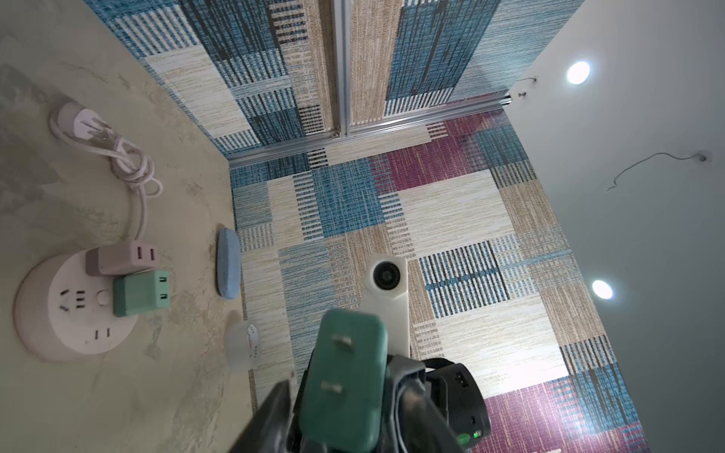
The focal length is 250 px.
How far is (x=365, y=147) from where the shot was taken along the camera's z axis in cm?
82.9

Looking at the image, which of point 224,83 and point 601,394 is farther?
point 601,394

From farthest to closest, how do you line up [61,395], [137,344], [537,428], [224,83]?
[537,428]
[224,83]
[137,344]
[61,395]

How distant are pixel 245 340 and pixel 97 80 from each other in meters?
0.489

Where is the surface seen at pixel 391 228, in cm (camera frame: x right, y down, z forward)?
(13.0, 2.6, 75.8)

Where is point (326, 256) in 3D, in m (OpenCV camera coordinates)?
(-0.065, 0.104, 0.749)

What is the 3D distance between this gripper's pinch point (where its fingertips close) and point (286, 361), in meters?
0.683

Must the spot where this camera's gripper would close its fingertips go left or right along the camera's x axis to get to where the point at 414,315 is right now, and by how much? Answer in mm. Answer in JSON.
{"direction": "right", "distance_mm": 184}

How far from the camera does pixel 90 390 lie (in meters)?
0.264

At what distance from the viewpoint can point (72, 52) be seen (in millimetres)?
323

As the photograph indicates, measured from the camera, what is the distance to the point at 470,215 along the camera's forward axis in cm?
76.0

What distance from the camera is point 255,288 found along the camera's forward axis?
28.82 inches

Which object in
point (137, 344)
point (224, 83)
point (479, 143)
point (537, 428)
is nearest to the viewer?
point (137, 344)

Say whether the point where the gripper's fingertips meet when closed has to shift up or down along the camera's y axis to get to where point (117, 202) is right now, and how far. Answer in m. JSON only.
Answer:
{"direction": "up", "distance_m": 0.072}

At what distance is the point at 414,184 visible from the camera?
79.1 cm

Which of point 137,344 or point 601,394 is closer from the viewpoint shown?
point 137,344

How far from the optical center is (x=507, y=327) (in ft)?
2.238

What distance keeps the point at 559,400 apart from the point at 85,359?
942mm

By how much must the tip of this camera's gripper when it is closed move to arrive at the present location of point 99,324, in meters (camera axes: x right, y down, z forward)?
(-0.251, 0.050, 0.163)

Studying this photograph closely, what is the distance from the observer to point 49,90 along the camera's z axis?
0.933ft

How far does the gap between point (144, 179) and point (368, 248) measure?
53.7 cm

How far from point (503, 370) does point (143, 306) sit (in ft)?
2.582

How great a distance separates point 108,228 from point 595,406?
1.072 m

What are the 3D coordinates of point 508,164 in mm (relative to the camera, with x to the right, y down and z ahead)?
(507, -163, 798)

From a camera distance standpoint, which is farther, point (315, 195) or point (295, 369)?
point (315, 195)

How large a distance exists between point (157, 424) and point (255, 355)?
0.831ft

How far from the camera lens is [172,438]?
1.165 ft
